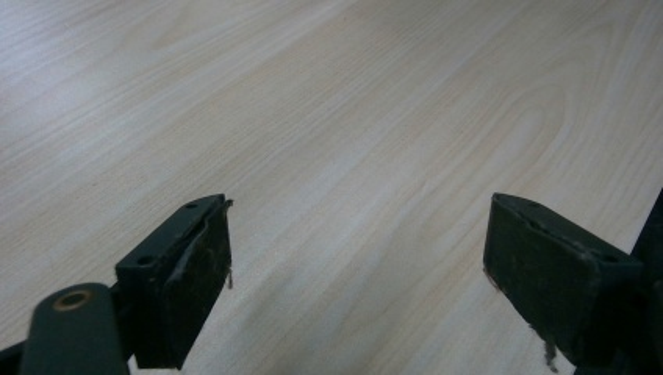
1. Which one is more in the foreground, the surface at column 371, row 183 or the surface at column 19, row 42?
The nearer one is the surface at column 371, row 183.
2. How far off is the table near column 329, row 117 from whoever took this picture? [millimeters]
170 millimeters from the camera.
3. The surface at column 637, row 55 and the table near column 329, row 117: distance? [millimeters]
Around 193 millimeters.
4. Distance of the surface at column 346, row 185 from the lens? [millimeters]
About 152 millimeters.
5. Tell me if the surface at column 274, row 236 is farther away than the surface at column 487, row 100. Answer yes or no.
No
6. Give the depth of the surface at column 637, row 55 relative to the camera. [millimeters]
The camera is 203 millimeters from the surface at column 637, row 55.
